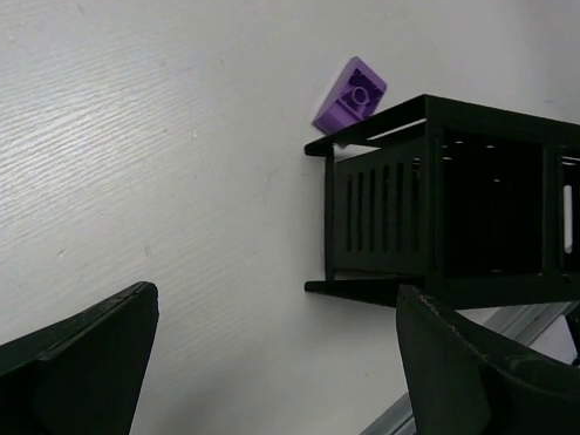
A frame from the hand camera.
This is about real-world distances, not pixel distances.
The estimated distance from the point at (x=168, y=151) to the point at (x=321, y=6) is 0.167m.
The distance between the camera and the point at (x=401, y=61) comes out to 0.389m.
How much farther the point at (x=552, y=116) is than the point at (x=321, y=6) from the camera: 0.112m.
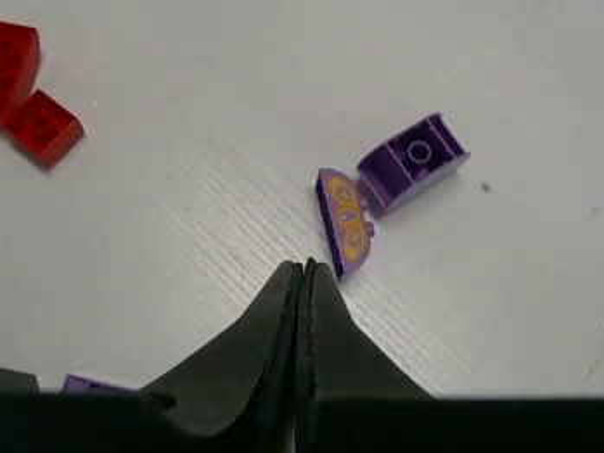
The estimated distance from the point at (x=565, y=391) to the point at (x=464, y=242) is 0.106m.
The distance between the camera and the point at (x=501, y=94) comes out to 0.450m.
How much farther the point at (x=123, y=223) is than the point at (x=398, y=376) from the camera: 0.323m.
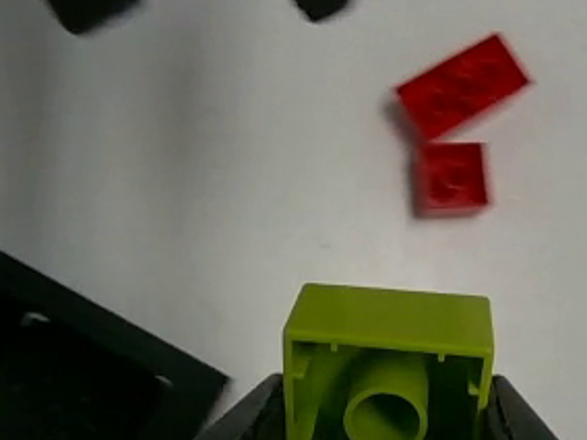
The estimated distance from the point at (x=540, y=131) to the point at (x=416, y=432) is 0.324m.
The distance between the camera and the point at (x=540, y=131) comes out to 0.415m.
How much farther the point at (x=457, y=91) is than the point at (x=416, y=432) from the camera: 0.276m.
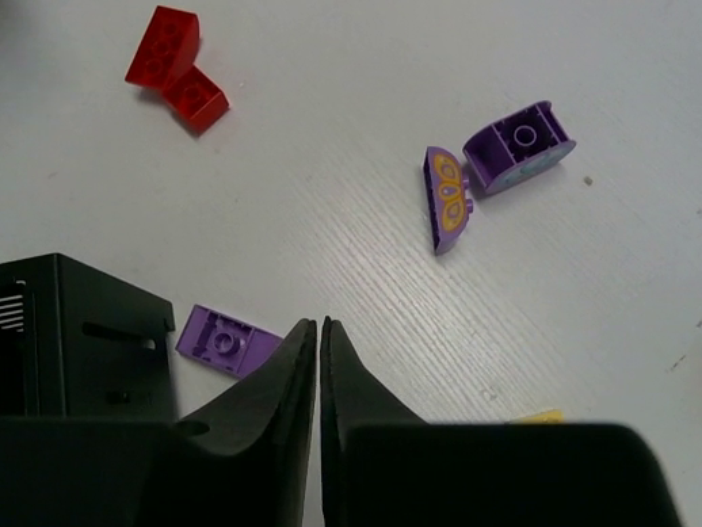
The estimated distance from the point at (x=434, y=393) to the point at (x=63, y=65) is 0.367m.
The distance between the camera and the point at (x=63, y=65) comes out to 0.404m.
